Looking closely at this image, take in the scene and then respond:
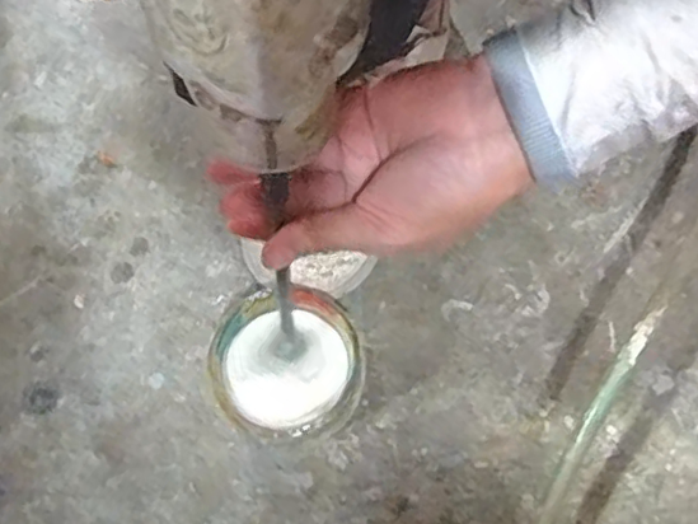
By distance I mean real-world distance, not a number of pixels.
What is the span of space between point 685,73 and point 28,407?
1.260ft

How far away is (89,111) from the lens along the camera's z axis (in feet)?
1.617

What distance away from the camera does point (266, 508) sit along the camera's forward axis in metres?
0.404

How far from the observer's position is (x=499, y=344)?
16.94 inches

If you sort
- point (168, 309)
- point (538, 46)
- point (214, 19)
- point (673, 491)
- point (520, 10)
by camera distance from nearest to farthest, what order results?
point (214, 19), point (538, 46), point (673, 491), point (168, 309), point (520, 10)

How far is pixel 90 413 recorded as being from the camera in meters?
0.424

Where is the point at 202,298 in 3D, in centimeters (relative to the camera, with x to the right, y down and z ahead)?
(-9.0, 2.2, 44.6)

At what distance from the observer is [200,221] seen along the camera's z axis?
46.2cm

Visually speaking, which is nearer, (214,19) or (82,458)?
(214,19)

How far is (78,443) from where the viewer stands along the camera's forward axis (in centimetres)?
41.8

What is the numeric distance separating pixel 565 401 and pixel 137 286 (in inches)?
10.44

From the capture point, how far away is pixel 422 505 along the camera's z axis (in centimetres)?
40.1

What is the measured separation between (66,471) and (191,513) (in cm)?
7.6

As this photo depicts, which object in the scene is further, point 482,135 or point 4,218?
point 4,218

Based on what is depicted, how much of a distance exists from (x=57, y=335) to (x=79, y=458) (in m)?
0.076

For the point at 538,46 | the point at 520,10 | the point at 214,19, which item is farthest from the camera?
the point at 520,10

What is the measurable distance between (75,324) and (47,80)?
0.178m

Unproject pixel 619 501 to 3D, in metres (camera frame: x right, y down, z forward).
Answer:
(0.149, 0.132, 0.398)

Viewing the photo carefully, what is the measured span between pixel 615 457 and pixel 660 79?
24.1 centimetres

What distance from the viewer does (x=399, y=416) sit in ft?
1.369

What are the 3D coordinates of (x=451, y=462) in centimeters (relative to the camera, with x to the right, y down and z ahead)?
(5.8, 11.2, 40.7)

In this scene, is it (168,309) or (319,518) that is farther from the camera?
(168,309)

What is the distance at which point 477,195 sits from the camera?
263 millimetres
